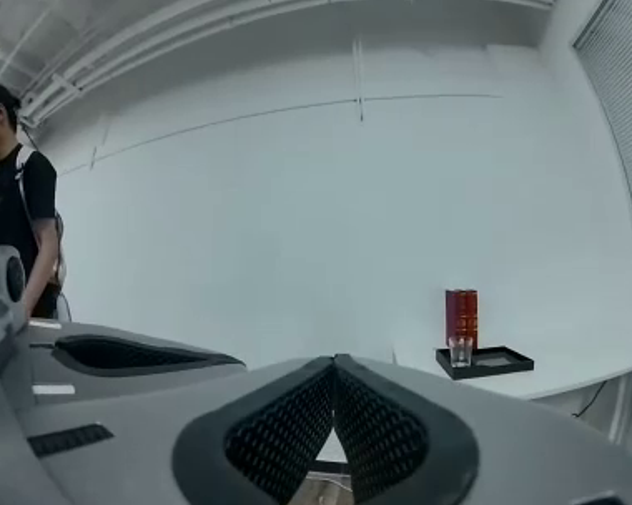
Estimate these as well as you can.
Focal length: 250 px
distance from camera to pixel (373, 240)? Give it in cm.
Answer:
About 123.4cm
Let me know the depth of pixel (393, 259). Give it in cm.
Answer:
About 120.2cm
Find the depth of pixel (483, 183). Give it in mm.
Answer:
About 1124mm
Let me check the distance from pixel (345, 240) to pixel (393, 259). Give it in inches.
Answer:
About 10.3in
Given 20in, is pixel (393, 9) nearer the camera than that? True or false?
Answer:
False
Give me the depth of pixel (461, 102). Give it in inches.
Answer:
About 46.5in
